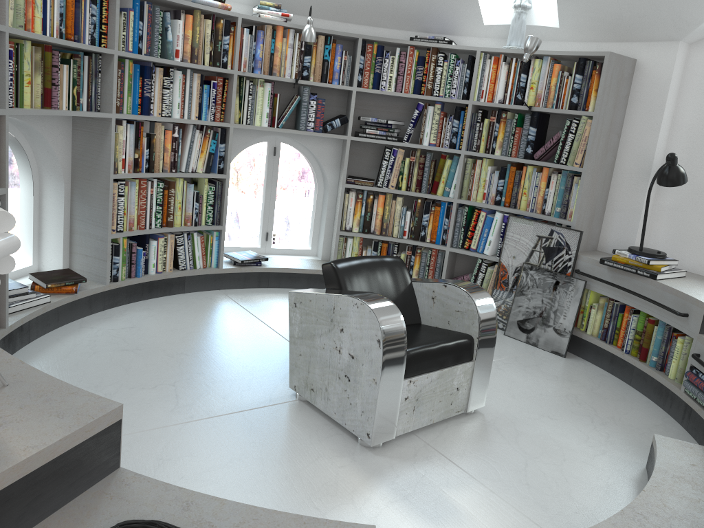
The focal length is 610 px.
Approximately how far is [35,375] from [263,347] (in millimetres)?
2187

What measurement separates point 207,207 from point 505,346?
7.88 ft

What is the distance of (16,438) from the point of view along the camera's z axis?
51.4 inches

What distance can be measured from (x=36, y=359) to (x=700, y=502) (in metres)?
3.15

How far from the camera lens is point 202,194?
4556mm

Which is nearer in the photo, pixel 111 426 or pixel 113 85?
pixel 111 426

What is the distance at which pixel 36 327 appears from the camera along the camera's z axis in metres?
3.45

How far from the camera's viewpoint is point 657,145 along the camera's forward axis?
4114 mm

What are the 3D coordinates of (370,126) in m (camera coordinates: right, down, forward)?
(0.15, -0.95, 4.88)

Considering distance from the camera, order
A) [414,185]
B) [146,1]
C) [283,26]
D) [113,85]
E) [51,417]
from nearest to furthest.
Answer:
[51,417], [113,85], [146,1], [283,26], [414,185]

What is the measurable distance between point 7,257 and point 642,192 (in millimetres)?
3964

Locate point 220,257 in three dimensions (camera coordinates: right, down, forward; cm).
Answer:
(-101, 9, 469)

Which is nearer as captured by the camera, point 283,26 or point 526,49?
point 526,49

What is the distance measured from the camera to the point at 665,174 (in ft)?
12.6

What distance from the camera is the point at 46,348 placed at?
3.36 meters

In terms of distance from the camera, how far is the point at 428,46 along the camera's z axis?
4.66 meters

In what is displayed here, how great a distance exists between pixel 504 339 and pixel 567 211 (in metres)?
1.03

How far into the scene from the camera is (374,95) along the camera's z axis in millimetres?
5065

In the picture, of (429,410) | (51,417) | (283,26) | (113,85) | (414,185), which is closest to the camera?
(51,417)

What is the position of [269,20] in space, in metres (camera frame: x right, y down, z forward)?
(-0.60, -1.64, 4.45)

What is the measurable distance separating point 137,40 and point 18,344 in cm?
198

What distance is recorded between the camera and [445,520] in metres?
2.31

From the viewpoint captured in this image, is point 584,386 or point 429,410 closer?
point 429,410
